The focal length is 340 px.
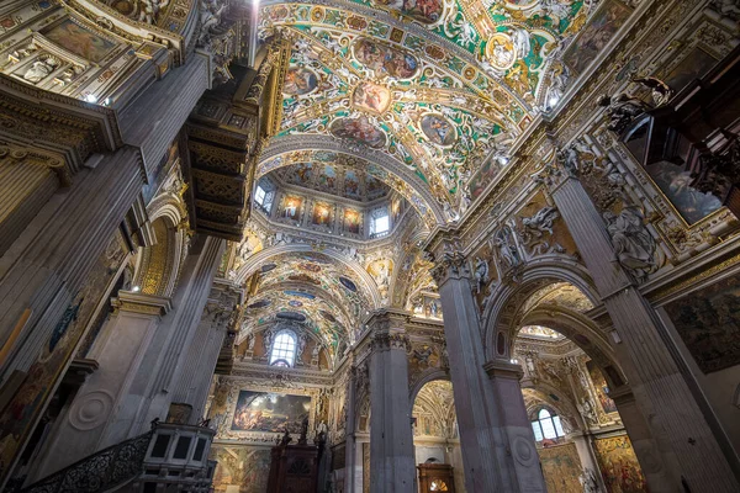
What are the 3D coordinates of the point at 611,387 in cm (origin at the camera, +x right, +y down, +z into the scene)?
(757, 444, 1057)

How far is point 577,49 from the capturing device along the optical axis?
291 inches

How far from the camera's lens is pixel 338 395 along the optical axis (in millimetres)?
20922

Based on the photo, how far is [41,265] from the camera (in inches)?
98.8

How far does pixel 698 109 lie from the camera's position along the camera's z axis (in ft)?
9.33

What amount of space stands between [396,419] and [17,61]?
13278 millimetres

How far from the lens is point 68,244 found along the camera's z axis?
2.68 meters

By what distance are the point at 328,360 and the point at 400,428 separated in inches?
490

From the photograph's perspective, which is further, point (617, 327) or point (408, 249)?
point (408, 249)

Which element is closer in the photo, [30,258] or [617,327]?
[30,258]

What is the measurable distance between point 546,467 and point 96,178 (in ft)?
68.1

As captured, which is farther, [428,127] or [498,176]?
[428,127]

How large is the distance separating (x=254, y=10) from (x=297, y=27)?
145 inches

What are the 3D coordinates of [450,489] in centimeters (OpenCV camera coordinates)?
(413, 1244, 1719)

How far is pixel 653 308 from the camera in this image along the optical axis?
513cm

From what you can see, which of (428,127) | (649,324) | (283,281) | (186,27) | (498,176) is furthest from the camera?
(283,281)

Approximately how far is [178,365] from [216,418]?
51.7 ft

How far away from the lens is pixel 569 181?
23.1ft

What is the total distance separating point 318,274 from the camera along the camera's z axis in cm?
1859

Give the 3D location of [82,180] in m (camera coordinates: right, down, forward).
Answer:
(-2.54, -0.58, 2.97)

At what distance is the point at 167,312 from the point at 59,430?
7.65ft

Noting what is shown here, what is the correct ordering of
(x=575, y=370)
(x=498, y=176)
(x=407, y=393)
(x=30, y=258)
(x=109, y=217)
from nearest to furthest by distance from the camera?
(x=30, y=258) < (x=109, y=217) < (x=498, y=176) < (x=407, y=393) < (x=575, y=370)

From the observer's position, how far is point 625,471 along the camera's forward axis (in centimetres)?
1286
